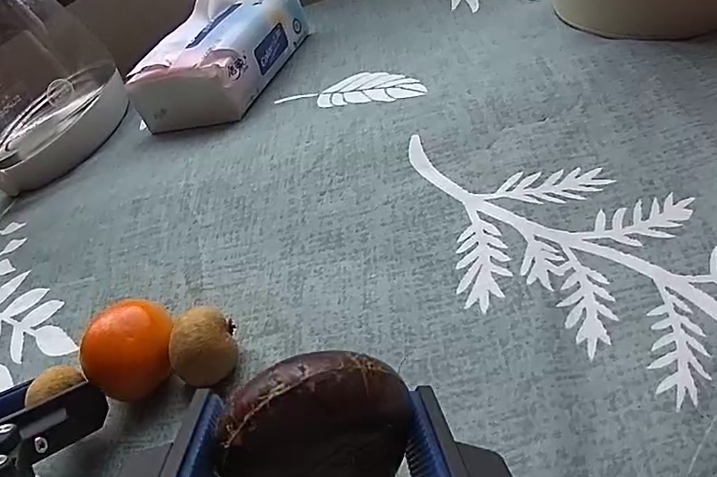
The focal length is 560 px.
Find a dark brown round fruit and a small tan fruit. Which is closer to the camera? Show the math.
Dark brown round fruit: at (316, 433), depth ≈ 9.9 cm
Small tan fruit: at (205, 351), depth ≈ 19.5 cm
Depths: 9.9 < 19.5
Answer: dark brown round fruit
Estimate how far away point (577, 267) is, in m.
0.18
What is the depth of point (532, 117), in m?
0.24
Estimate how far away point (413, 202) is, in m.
0.23
